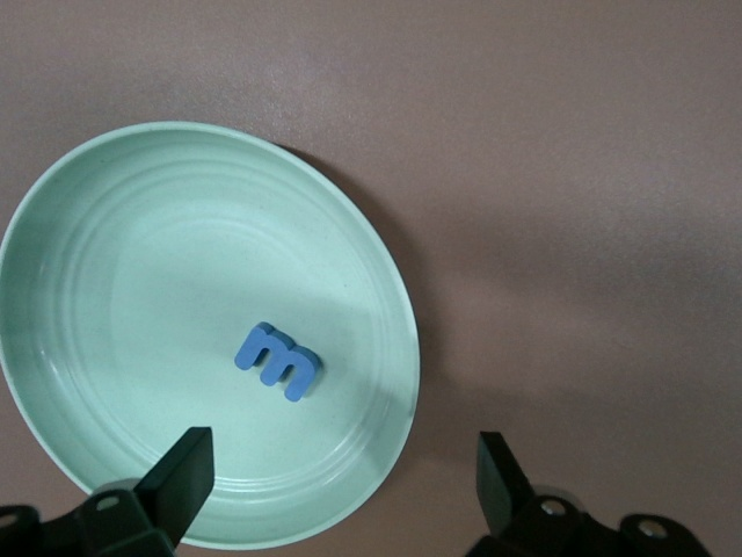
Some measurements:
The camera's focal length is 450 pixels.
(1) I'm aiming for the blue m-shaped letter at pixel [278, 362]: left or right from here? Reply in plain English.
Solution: Relative to the end effector, the blue m-shaped letter at pixel [278, 362] falls on the left.
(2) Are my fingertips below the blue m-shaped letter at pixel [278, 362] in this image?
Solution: Yes.
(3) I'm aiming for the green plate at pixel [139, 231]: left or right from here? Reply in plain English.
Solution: Relative to the end effector, the green plate at pixel [139, 231] falls on the left.
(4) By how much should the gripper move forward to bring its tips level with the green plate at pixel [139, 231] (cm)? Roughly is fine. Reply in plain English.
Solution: In the gripper's forward direction, the gap from the tips to the green plate at pixel [139, 231] measures 6 cm.
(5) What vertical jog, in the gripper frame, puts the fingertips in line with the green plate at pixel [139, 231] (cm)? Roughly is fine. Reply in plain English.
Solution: For the arm to point straight at the green plate at pixel [139, 231], its up/down shift in the gripper's own frame is 8 cm up.
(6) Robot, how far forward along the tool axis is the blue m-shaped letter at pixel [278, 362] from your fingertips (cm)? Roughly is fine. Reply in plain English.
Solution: To be level with the blue m-shaped letter at pixel [278, 362], the gripper must still advance 5 cm.
